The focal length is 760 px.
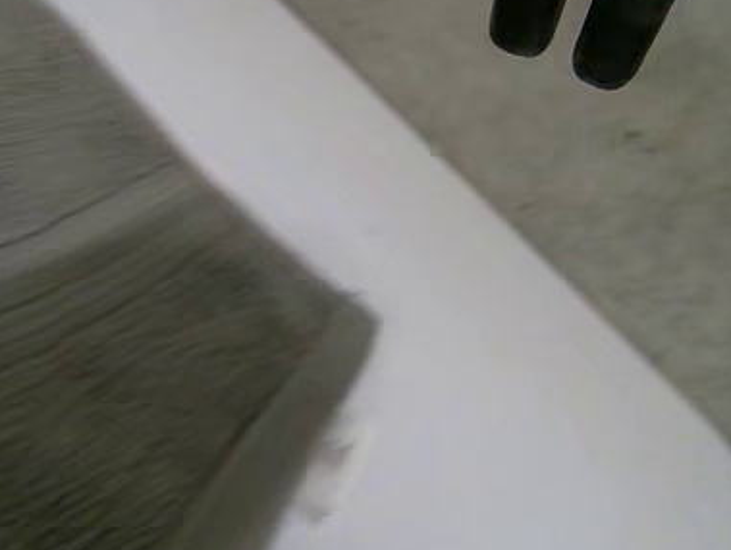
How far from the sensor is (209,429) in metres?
0.235

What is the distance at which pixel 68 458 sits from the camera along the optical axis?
19.5 cm

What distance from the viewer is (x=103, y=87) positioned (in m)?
0.327

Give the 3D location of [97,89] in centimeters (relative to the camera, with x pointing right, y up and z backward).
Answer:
(-11.8, 8.1, -32.2)

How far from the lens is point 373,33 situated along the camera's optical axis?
0.566m

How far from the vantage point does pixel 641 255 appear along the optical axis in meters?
0.562

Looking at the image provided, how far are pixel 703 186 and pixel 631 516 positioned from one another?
24.6 cm

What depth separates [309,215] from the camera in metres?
0.378

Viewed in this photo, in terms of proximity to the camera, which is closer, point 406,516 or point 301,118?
point 406,516

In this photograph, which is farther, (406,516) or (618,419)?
(618,419)

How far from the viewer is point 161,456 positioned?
21.6cm

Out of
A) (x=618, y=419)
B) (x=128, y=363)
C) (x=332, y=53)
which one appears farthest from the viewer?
(x=332, y=53)

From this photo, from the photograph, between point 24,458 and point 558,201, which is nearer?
point 24,458

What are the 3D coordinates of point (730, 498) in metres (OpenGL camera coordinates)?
(0.234, -0.144, -0.516)

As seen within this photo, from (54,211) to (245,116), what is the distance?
0.169 meters

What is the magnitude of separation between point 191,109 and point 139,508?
0.739 ft

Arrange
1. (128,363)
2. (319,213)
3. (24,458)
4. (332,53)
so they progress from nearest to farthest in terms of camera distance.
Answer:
1. (24,458)
2. (128,363)
3. (319,213)
4. (332,53)

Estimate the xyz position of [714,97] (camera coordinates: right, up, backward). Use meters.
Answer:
(0.228, 0.117, -0.512)

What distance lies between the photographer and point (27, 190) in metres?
0.252

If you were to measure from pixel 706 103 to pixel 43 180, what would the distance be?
430mm

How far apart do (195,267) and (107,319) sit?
0.184ft

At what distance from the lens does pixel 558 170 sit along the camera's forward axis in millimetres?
559

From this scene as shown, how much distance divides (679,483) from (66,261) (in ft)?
1.272
